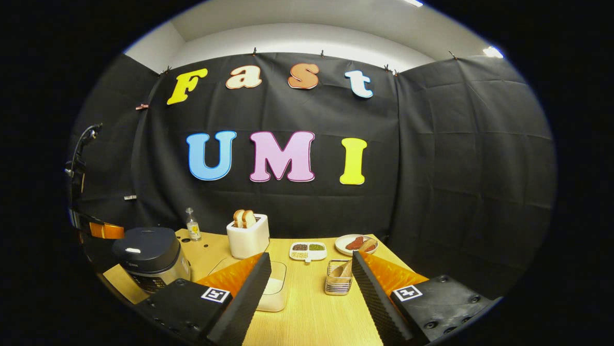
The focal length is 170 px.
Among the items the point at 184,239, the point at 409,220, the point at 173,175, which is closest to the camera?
the point at 184,239

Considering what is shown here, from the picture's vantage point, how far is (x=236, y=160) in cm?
86.0

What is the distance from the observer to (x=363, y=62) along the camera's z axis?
1086 millimetres

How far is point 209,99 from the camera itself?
807 mm

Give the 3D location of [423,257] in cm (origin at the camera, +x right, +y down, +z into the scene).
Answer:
(75.5, 61.1, 73.7)

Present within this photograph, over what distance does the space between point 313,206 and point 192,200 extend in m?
0.735

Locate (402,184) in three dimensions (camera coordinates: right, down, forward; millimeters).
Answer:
(666, 84, 1022)

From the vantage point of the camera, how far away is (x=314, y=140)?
950 millimetres

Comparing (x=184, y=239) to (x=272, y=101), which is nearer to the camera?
(x=184, y=239)

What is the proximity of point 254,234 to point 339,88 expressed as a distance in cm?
111.8

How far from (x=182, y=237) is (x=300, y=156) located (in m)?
0.868

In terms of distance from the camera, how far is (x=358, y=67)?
3.495 ft

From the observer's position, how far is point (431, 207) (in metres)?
0.793

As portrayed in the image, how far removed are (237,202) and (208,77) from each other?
3.174ft

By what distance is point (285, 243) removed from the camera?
2.465ft

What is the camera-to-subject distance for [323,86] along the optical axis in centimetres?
97.4

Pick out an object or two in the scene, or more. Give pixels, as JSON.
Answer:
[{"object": "desk", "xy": [310, 326]}, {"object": "white ceiling", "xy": [299, 15]}]

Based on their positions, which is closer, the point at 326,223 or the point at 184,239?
the point at 184,239
